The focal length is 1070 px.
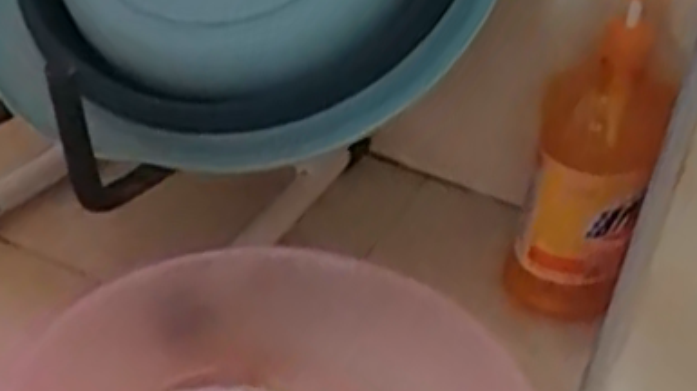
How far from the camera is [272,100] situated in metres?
0.701

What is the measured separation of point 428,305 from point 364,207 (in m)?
0.322

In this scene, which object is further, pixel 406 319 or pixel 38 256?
pixel 38 256

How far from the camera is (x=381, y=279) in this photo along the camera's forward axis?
0.695 meters

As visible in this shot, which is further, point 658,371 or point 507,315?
point 507,315

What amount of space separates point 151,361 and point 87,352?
0.044 m

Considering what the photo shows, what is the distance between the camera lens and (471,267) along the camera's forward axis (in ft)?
2.941

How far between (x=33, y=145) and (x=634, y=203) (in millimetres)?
517

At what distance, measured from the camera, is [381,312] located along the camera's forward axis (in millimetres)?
700

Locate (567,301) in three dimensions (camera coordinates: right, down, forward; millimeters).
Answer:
(170, 82, 823)

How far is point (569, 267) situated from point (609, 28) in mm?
185

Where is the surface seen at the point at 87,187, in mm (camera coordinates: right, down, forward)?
(-160, -5, 665)

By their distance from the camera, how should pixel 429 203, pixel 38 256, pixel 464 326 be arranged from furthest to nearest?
pixel 429 203, pixel 38 256, pixel 464 326

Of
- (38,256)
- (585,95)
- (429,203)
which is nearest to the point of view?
(585,95)

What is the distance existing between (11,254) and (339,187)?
0.311 metres

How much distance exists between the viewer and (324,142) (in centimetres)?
68.9

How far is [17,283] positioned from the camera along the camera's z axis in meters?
0.787

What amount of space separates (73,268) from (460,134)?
328mm

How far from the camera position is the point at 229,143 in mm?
698

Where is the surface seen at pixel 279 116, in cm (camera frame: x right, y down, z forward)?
(-4.5, -5.1, 69.4)

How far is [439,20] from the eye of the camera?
658 mm

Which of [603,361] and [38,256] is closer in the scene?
[603,361]

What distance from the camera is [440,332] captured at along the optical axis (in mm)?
676
